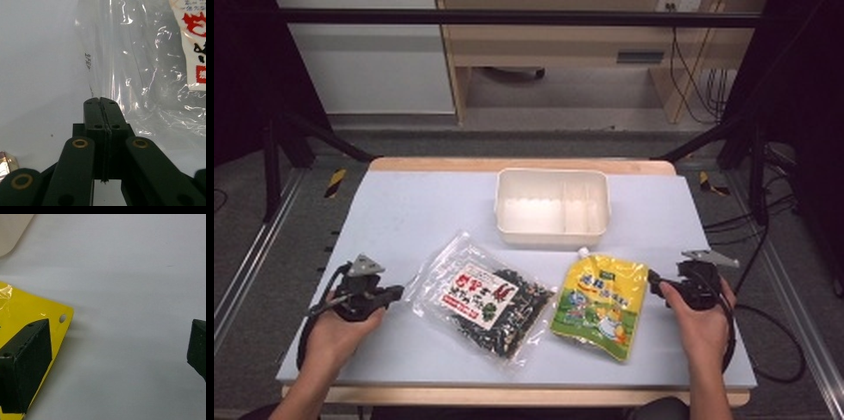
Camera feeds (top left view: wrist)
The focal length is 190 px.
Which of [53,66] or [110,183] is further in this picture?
[53,66]

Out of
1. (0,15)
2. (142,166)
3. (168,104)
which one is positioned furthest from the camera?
(0,15)

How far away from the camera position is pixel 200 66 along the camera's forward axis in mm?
169

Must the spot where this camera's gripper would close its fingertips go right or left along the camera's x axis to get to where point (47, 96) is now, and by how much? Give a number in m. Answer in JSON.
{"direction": "left", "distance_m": 0.038}

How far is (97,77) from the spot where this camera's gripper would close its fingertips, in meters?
0.043

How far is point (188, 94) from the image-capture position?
0.488ft

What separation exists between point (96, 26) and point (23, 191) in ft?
0.515

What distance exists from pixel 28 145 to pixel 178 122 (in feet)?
0.341

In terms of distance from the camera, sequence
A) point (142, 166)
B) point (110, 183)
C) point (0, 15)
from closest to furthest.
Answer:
point (142, 166) < point (110, 183) < point (0, 15)

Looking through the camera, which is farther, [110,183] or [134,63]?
[134,63]

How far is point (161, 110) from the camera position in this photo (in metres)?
0.140

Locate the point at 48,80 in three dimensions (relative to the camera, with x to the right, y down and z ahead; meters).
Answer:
(-0.043, -0.018, 0.144)

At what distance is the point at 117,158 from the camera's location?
8.2 centimetres

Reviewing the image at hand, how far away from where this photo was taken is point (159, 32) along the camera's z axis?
0.180 m

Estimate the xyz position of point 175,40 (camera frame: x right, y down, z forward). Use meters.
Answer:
(0.065, -0.058, 0.179)

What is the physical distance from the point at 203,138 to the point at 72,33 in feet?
0.433

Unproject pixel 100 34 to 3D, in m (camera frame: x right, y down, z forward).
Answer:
(-0.002, -0.062, 0.170)

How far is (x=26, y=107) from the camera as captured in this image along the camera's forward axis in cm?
13.2

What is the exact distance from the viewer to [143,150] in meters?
0.071

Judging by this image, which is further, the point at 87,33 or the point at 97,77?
the point at 87,33

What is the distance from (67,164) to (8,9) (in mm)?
173

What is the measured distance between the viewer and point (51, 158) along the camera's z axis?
0.397 feet

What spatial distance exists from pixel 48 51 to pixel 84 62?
3.3cm

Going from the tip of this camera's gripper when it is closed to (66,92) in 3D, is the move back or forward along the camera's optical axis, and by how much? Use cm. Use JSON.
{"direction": "forward", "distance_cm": 2.9}

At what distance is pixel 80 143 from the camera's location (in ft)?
0.244

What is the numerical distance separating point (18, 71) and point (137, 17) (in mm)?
121

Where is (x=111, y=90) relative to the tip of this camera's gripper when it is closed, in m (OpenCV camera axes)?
(0.010, -0.017, 0.029)
